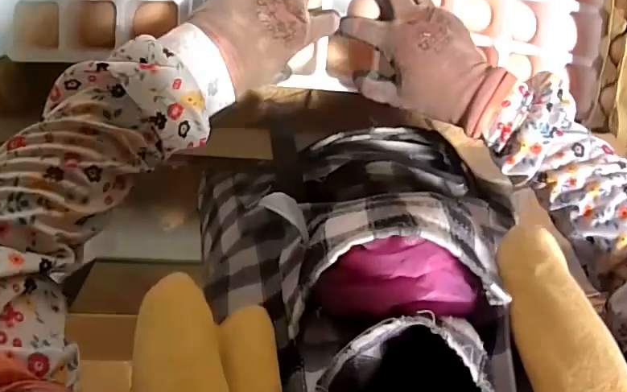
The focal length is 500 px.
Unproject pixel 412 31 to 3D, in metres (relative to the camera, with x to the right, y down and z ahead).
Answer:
(0.077, -0.122, 0.354)

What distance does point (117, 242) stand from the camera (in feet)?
4.26

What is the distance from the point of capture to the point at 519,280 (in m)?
0.25

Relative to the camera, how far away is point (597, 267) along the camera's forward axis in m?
0.32

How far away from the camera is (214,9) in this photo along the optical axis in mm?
319

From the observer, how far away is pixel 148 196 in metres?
1.49

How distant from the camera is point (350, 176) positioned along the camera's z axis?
42.2cm

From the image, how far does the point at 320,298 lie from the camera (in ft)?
0.88

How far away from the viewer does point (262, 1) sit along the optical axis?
33.1 centimetres

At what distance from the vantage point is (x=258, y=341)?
0.740ft
